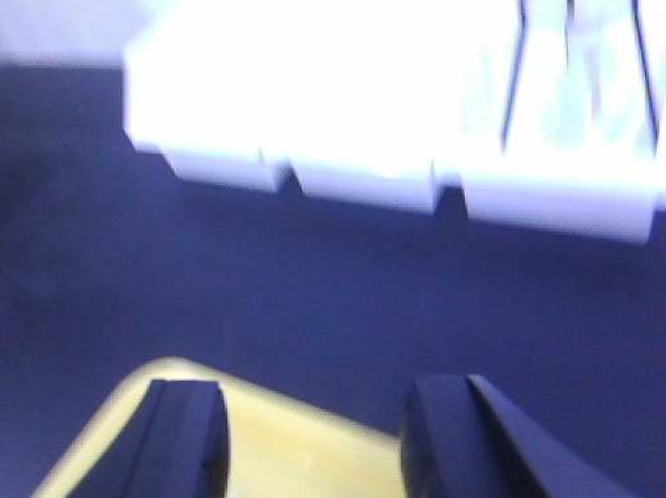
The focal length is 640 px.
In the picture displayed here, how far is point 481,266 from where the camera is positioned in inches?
19.09

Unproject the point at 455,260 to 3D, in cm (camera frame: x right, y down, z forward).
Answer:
(9.3, 0.8, 49.5)

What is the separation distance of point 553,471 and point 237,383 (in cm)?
39.6

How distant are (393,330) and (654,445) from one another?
17.2cm

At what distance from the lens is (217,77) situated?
2.271ft

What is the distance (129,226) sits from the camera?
0.63 meters

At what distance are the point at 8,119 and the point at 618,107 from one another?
30.32 inches

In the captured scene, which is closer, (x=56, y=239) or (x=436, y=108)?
(x=436, y=108)

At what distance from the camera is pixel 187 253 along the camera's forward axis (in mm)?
583

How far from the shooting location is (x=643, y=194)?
1.360 ft

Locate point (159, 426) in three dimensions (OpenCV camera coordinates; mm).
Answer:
(-26, 27, 97)

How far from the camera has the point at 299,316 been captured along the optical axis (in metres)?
0.49

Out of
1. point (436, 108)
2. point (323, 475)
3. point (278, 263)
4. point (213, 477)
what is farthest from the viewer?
point (278, 263)

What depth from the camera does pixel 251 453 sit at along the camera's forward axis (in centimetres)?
41.7

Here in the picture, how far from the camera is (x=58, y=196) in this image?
0.71 m

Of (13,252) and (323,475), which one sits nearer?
(323,475)

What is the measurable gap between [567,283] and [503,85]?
165 millimetres

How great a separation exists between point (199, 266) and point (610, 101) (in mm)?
357

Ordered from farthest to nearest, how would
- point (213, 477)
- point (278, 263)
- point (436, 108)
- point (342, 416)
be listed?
1. point (278, 263)
2. point (436, 108)
3. point (342, 416)
4. point (213, 477)

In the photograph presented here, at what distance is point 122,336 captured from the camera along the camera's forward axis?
0.53 meters

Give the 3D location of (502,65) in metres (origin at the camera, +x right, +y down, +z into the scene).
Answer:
(0.131, -0.143, 0.511)

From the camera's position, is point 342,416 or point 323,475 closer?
point 323,475

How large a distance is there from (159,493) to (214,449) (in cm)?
1.5
